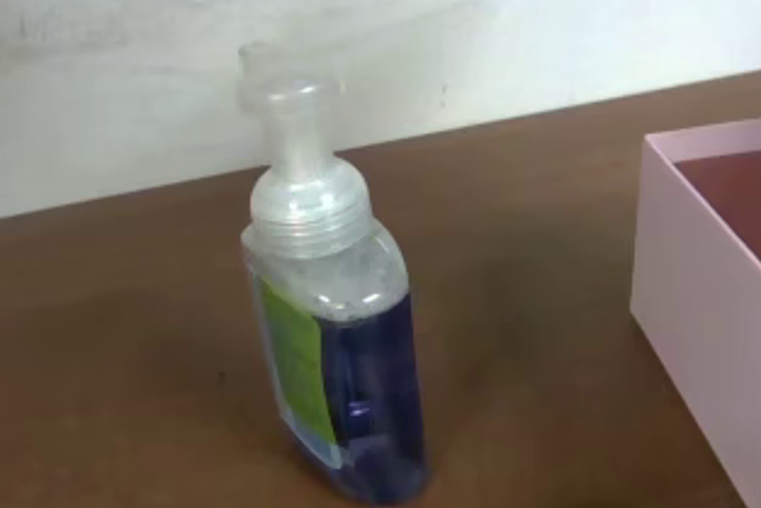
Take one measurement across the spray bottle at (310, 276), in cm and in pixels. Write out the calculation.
Actual span ≈ 5.2 cm
Edge pixels: (254, 288), (402, 257)
Span in pixels = √((402 − 254)² + (288 − 257)²) = 151 px
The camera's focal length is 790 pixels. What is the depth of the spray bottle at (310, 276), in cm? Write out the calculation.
Distance = focal length × actual span ÷ span in pixels = 790 × 5.2 ÷ 151 = 27.2 cm
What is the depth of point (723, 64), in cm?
61.5
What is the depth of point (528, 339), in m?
0.391
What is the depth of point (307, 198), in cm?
25.4
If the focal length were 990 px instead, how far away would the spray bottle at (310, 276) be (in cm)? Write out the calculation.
Distance = focal length × actual span ÷ span in pixels = 990 × 5.2 ÷ 151 = 34.1 cm
